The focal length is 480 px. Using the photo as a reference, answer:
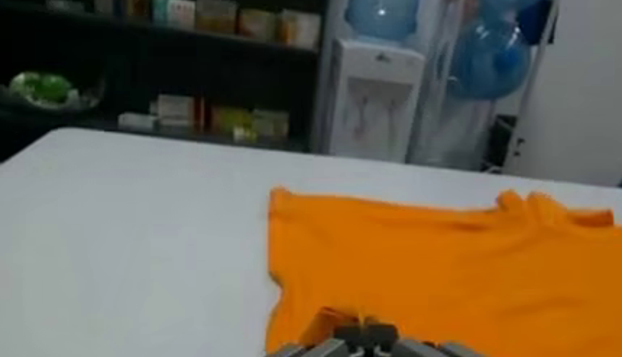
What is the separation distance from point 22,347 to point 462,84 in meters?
1.64

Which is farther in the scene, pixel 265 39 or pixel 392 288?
pixel 265 39

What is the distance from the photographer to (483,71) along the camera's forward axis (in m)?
1.63

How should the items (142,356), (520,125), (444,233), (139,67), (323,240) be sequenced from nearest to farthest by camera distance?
(142,356) → (323,240) → (444,233) → (520,125) → (139,67)

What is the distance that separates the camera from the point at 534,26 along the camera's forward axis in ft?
5.54

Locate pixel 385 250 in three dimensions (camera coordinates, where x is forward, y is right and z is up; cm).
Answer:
(49.8, 7.9, -7.7)

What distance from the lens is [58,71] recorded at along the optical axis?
195.4 cm

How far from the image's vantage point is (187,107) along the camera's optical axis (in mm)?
1921

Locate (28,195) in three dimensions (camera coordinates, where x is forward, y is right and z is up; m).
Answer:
(0.521, -0.300, -0.020)

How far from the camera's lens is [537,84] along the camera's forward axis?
80.76 inches

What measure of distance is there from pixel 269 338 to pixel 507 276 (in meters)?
0.27

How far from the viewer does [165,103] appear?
1896mm

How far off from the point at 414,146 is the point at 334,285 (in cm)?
174.9

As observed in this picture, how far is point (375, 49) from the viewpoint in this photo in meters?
1.63

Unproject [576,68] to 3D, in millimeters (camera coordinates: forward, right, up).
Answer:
(2035, 1145, 471)

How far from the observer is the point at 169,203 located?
0.55m

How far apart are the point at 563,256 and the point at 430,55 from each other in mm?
1531

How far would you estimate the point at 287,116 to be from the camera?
6.413 ft

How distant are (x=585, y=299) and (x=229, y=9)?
1.65 metres

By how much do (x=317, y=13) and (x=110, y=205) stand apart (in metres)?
1.57

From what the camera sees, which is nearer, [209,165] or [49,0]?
[209,165]

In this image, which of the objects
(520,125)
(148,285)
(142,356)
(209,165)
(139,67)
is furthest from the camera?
(139,67)
